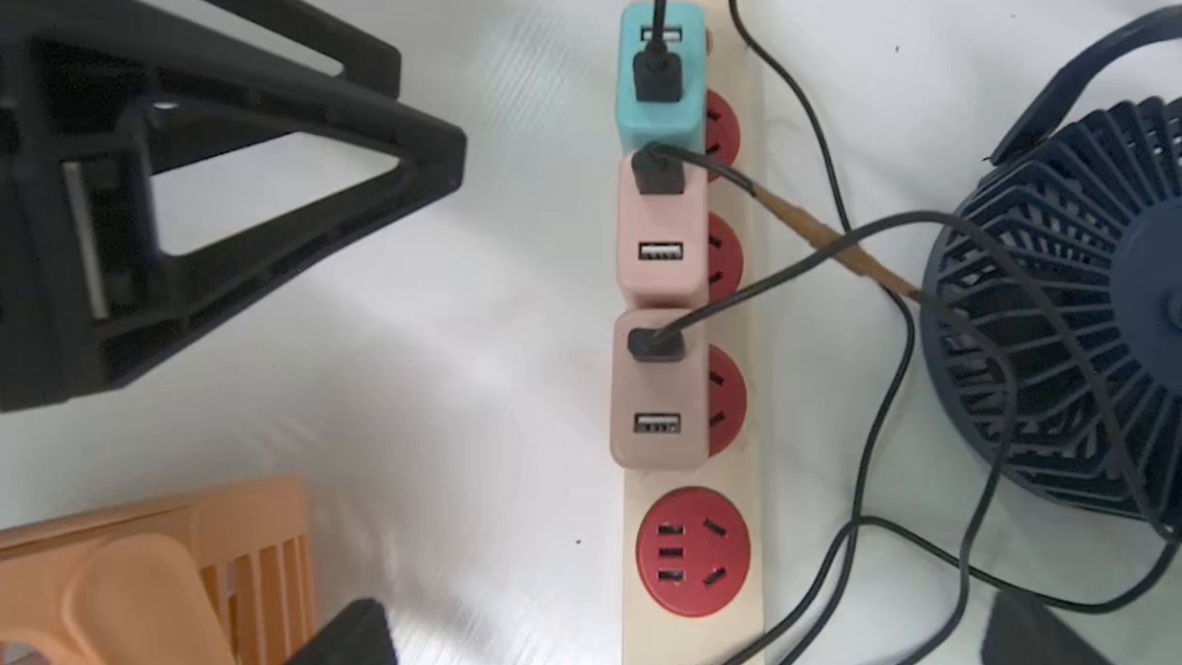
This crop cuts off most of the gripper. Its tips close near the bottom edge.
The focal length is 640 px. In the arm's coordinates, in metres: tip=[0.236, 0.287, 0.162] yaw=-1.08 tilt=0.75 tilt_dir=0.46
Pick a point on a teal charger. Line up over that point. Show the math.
Teal charger: pixel (645, 121)
Spot straight below the gripper: (676, 545)
Offset right in the picture ≈ -0.011 m
Offset up in the picture ≈ 0.111 m
Picture right, in the arm's axes = (cos(yaw), sin(yaw)) = (cos(-1.08), sin(-1.08)) = (0.471, -0.882)
Picture up, in the arm's axes = (-sin(yaw), cos(yaw)) = (0.882, 0.471)
Move = offset right * picture right + offset up * picture up = -0.011 * (0.471, -0.882) + 0.111 * (0.882, 0.471) = (0.093, 0.062) m
Target = tip + move = (0.236, 0.287) + (0.093, 0.062) = (0.329, 0.349) m
Length of the move = sqrt(0.093^2 + 0.062^2) = 0.112 m
Already lined up (within 0.02 m)? 0.112 >= 0.02, so no
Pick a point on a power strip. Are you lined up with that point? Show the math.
Power strip: pixel (676, 647)
Spot straight below the gripper: (676, 545)
Offset right in the picture ≈ 0.001 m
Offset up in the picture ≈ -0.029 m
Picture right, in the arm's axes = (cos(yaw), sin(yaw)) = (cos(-1.08), sin(-1.08)) = (0.471, -0.882)
Picture up, in the arm's axes = (-sin(yaw), cos(yaw)) = (0.882, 0.471)
Move = offset right * picture right + offset up * picture up = 0.001 * (0.471, -0.882) + (-0.029) * (0.882, 0.471) = (-0.025, -0.015) m
Target = tip + move = (0.236, 0.287) + (-0.025, -0.015) = (0.211, 0.272) m
Length of the move = sqrt((-0.025)^2 + (-0.015)^2) = 0.029 m
Lined up (within 0.02 m)? 0.029 >= 0.02, so no
